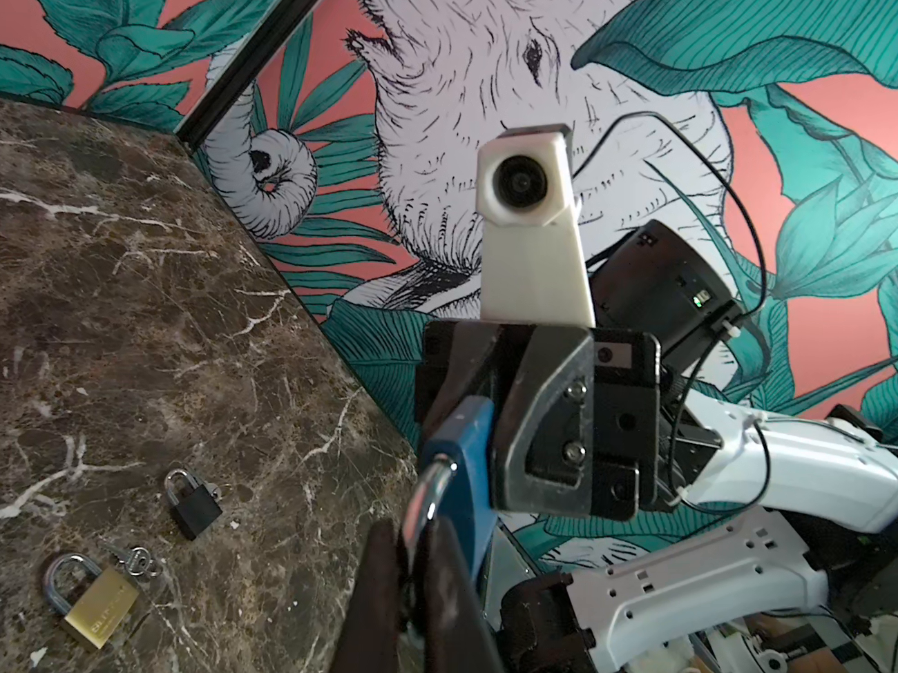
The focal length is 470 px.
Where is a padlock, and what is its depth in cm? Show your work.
Position in the image: (90, 619)
Edge pixels: (47, 568), (120, 622)
Span in the image = sqrt((120 - 47)^2 + (622 - 568)^2) = 91 px
Real span: about 5.2 cm
Depth = focal length * real span / span in the image = 470 * 5.2 / 91 = 26.9 cm
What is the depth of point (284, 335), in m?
0.624
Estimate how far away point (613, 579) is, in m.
0.410
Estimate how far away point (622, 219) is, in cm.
65.9
